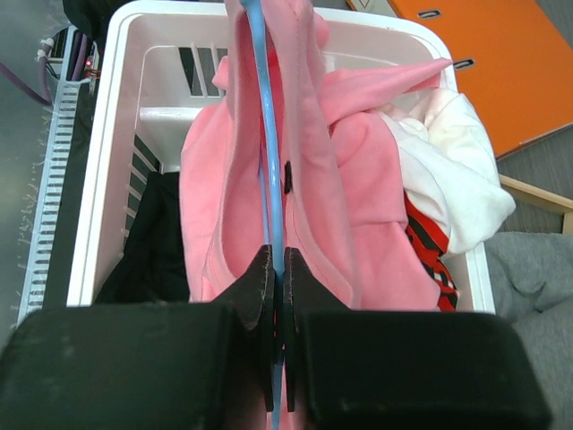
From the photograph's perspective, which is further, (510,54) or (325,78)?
(510,54)

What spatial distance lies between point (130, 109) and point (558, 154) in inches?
21.52

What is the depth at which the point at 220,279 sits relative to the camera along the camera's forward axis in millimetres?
226

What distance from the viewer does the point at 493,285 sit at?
419 mm

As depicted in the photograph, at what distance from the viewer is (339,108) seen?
0.857 ft

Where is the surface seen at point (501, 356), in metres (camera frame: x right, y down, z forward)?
(0.020, 0.013, 0.032)

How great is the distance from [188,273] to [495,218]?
9.31 inches

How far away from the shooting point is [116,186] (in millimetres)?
289

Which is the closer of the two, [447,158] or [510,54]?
[447,158]

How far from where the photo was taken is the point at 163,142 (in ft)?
1.212

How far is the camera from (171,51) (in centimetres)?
36.0

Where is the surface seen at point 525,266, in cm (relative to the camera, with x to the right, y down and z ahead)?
(28.2, 6.2, 41.2)

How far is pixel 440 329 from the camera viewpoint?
0.034 metres

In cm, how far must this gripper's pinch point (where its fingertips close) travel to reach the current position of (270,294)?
5.2

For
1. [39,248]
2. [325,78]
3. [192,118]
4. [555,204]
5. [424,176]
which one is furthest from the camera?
[555,204]

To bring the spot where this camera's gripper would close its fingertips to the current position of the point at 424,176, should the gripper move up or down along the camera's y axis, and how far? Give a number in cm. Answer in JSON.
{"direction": "up", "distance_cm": 4.5}

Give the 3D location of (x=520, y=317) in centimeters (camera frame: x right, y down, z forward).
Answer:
(26.7, 11.8, 39.7)

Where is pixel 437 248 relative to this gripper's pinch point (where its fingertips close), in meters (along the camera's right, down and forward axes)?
(0.110, 0.006, 0.100)

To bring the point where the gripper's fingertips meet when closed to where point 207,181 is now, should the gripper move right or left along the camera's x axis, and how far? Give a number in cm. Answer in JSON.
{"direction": "left", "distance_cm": 6.5}

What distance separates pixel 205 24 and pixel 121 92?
4.13 inches

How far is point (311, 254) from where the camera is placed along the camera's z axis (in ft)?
0.643

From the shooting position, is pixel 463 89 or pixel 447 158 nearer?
pixel 447 158

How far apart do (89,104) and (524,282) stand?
1.855 feet

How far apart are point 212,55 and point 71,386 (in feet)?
1.268

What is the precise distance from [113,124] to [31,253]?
7.85 inches

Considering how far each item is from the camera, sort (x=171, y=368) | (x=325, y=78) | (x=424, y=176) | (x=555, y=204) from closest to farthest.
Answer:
(x=171, y=368)
(x=424, y=176)
(x=325, y=78)
(x=555, y=204)

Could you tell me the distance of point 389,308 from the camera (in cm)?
24.4
